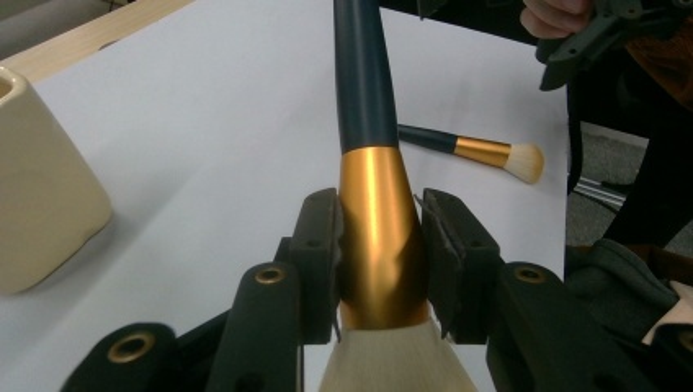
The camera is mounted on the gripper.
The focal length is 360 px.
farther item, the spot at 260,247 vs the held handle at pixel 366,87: spot at 260,247
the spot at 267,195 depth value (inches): 11.0
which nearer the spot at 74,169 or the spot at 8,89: spot at 8,89
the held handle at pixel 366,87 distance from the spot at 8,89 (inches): 7.7
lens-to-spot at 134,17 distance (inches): 18.7
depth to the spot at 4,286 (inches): 7.8
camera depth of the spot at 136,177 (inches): 11.0
